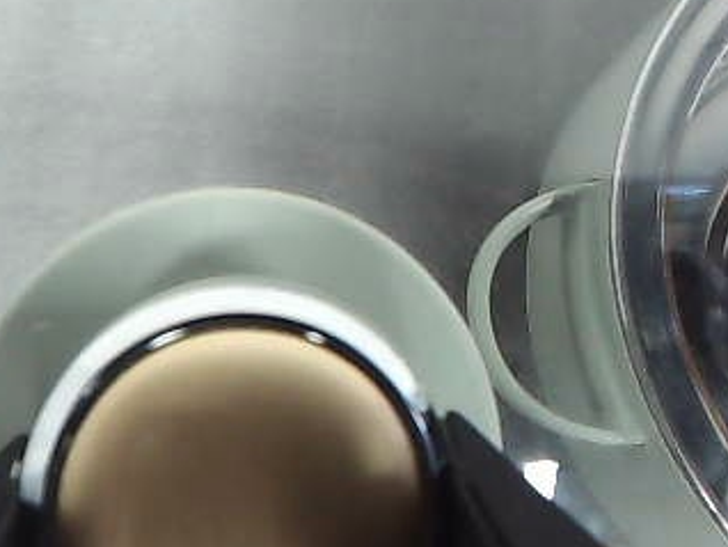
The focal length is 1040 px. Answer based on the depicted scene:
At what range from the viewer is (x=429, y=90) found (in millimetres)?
442

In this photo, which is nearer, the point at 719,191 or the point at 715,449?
the point at 715,449

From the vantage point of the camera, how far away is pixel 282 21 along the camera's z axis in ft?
1.469

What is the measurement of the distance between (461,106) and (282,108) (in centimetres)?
7.5

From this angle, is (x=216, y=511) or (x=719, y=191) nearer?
(x=216, y=511)

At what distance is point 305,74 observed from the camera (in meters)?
0.444

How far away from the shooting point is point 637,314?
0.937ft

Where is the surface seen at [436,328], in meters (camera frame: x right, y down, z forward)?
(0.009, 0.007, 0.135)

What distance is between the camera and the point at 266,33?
44.7 centimetres

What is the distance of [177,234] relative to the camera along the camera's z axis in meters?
0.126

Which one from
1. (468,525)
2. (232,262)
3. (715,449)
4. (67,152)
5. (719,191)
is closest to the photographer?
(468,525)

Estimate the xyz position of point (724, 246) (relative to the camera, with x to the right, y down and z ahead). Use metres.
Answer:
(0.130, -0.011, 0.395)

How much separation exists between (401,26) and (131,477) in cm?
36.6

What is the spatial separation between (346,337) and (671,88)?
21.2 centimetres

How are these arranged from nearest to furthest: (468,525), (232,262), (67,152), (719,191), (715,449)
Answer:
(468,525)
(232,262)
(715,449)
(719,191)
(67,152)

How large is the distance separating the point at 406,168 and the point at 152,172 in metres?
0.108

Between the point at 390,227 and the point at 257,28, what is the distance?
0.349ft

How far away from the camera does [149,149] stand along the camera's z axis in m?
0.440

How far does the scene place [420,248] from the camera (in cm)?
43.1

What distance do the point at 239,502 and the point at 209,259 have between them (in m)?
0.031

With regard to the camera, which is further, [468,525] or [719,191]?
[719,191]

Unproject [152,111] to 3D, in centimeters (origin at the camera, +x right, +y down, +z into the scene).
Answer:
(-9.2, -7.1, 44.2)

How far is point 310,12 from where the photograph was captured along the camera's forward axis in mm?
448
